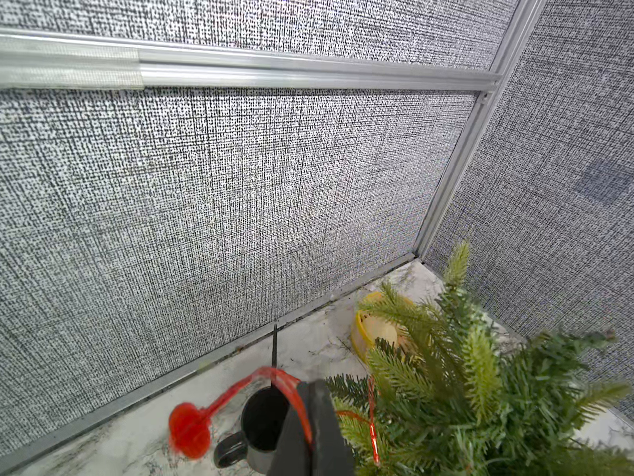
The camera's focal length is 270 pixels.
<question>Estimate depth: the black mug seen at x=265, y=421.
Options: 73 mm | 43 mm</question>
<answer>73 mm</answer>
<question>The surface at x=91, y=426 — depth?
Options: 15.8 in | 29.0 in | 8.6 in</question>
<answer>15.8 in</answer>
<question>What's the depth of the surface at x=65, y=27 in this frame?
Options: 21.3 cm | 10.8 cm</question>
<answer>21.3 cm</answer>
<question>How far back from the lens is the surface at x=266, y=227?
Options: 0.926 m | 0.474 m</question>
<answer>0.474 m</answer>
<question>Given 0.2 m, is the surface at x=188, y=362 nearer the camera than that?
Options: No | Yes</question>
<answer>No</answer>
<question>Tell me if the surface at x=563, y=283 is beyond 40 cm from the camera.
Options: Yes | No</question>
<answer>Yes</answer>
